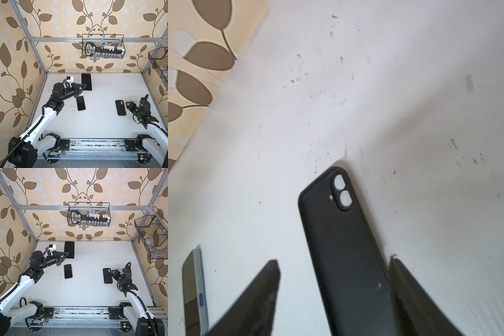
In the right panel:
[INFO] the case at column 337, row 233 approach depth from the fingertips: 7.8 centimeters
